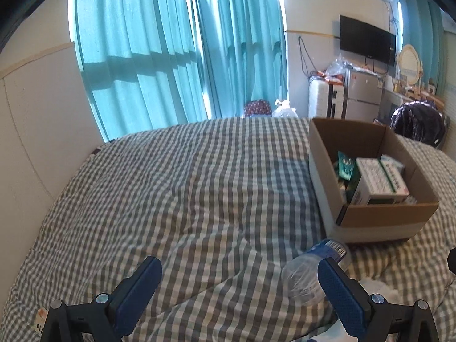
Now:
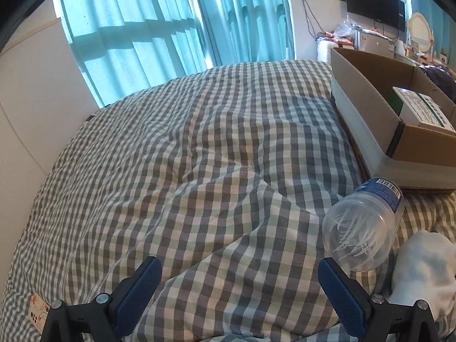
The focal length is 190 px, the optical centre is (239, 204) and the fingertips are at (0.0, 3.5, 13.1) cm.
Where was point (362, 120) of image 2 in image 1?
[323, 192]
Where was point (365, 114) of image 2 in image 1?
[325, 189]
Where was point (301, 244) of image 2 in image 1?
[266, 286]
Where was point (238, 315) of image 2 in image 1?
[223, 331]
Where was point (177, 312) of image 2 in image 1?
[181, 327]
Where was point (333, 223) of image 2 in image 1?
[290, 273]
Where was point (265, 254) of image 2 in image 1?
[242, 291]
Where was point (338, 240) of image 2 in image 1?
[293, 284]
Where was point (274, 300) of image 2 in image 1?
[248, 322]
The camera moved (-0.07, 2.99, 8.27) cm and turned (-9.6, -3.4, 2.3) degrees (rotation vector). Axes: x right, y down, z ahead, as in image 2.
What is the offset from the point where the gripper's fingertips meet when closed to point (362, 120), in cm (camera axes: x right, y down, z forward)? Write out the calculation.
Same point in image 1: (323, 192)
Lens distortion: too large to triangulate
Depth by eye ≈ 17.1 cm
Right of the camera ≈ 14.4 cm
Down from the camera ≈ -9.9 cm
From the fingertips = (right, down, depth) − fingertips = (14.4, -9.9, 17.1) − (0.0, 3.5, 13.1) = (14.4, -13.4, 4.0) cm
Would the fingertips close on that exact spot? no
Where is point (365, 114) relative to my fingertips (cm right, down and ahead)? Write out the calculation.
Same point in image 1: (325, 189)
Lens distortion: too large to triangulate
Depth by eye ≈ 16.1 cm
Right of the camera ≈ 14.2 cm
Down from the camera ≈ -10.2 cm
From the fingertips = (right, down, depth) − fingertips = (14.2, -10.2, 16.1) − (0.0, 3.5, 13.1) = (14.2, -13.7, 3.0) cm
Would the fingertips close on that exact spot? no
